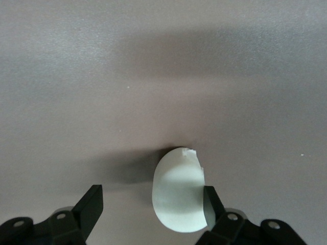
the bun located at [179, 190] grip opening:
0.038 meters.
est. length of the bun located at [179, 190]:
0.064 meters.
